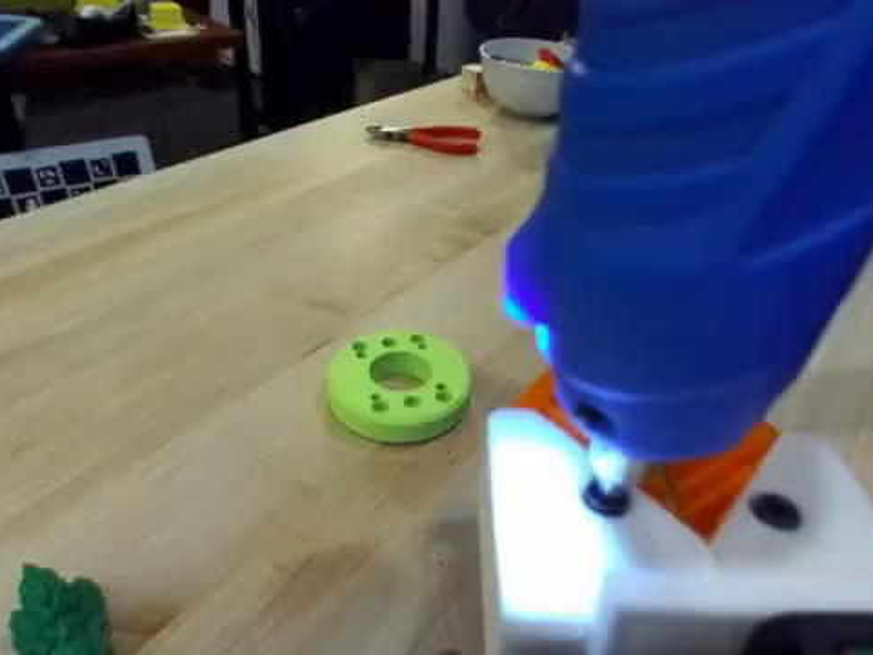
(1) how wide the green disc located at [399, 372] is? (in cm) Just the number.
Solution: 8.5
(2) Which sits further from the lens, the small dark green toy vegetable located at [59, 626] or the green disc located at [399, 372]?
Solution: green disc
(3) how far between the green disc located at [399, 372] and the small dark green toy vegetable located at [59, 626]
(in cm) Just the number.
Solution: 22.3
